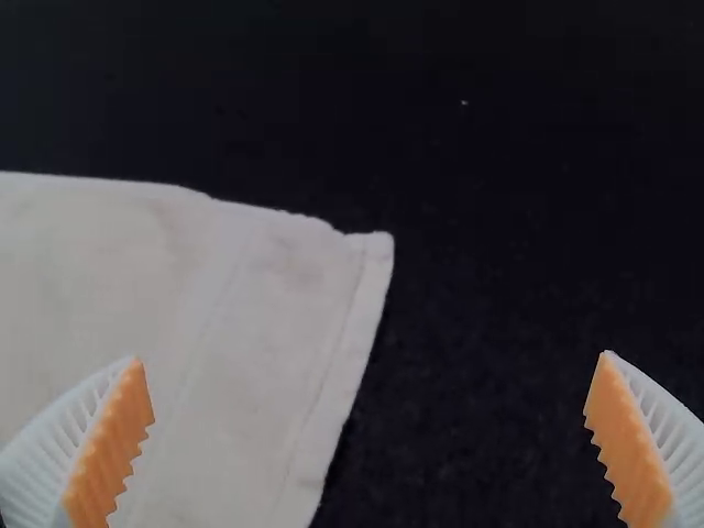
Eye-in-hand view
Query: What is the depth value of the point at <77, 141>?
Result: ~35.1 centimetres
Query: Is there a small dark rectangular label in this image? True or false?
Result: False
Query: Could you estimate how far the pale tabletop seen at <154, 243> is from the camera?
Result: Pale tabletop not visible
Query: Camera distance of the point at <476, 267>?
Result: ~26.9 centimetres
